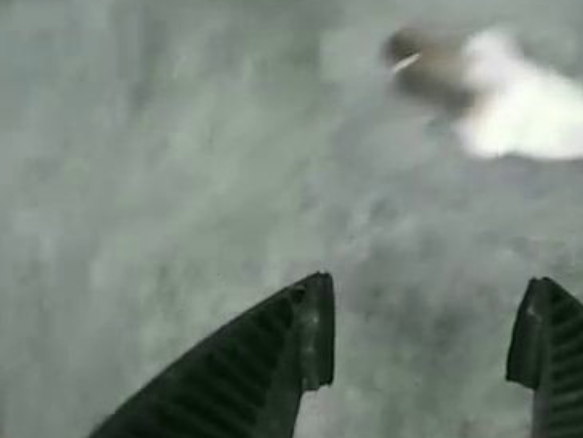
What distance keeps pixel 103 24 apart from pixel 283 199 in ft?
0.139

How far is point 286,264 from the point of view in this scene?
0.139 metres

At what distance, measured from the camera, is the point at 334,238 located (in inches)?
5.38

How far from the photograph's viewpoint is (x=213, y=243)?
0.455 feet

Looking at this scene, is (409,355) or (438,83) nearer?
(438,83)

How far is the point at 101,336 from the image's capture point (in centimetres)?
14.9

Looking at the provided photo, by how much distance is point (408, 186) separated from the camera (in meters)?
0.131

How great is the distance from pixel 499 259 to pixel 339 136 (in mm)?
40

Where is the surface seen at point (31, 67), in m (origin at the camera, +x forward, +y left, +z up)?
(0.127, 0.043, 0.025)

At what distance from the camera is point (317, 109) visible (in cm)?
12.6

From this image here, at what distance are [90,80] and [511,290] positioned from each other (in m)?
0.087

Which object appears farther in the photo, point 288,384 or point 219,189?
point 219,189

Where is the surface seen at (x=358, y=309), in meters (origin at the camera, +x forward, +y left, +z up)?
(0.143, -0.013, -0.018)

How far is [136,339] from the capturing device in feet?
0.488

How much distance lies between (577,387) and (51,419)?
10.9 centimetres

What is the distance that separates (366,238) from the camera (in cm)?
13.6

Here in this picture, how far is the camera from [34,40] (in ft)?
0.410

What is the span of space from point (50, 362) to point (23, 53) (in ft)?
0.203

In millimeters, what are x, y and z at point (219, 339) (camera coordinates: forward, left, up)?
(112, 11, -18)

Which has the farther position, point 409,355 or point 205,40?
point 409,355

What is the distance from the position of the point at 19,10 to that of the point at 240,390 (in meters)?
0.072
